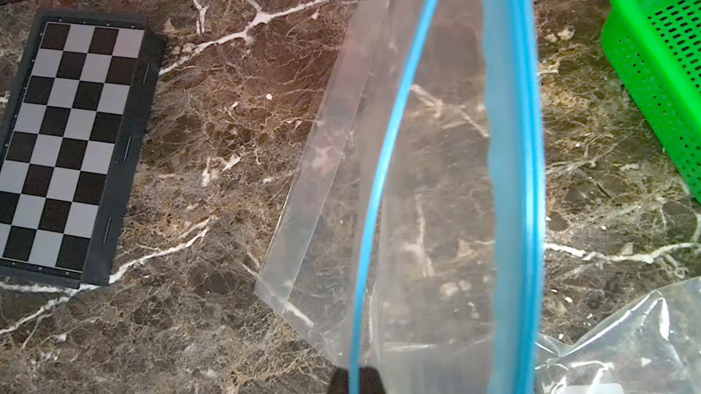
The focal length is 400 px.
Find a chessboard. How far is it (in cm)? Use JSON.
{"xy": [46, 222], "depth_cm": 36.8}
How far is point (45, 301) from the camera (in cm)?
39.0
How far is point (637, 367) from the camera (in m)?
0.321
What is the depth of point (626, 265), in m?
0.340
